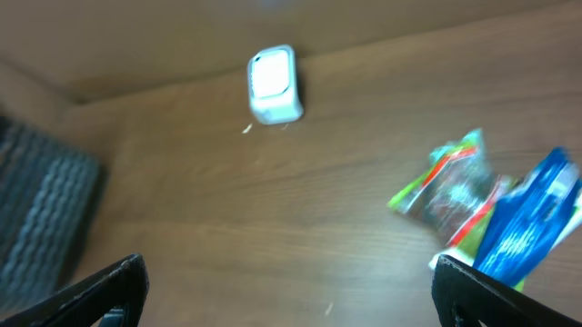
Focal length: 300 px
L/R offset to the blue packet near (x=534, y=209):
10.7 inches to the right.
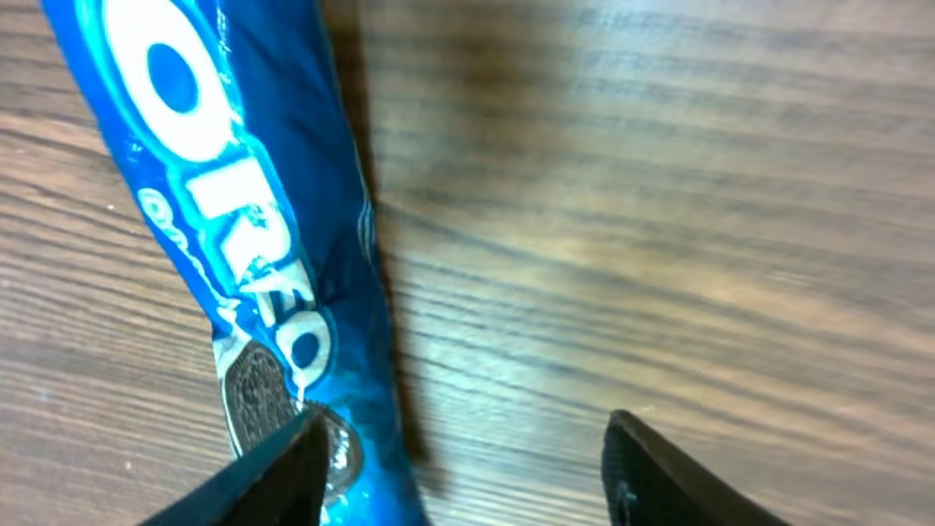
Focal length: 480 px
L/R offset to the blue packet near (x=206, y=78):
1.7 inches to the left.
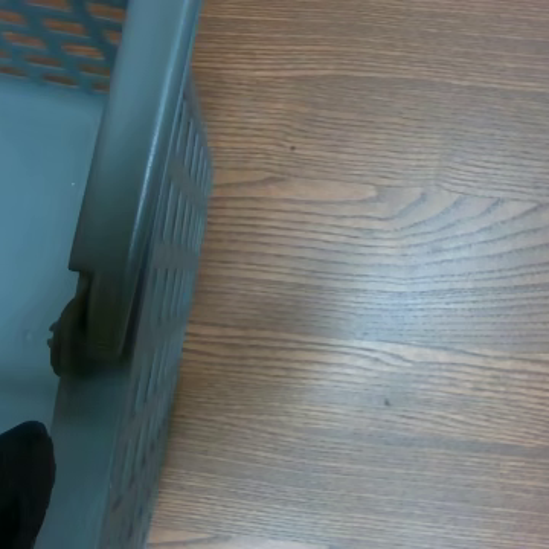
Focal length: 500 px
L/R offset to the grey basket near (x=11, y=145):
9.2 inches to the left.
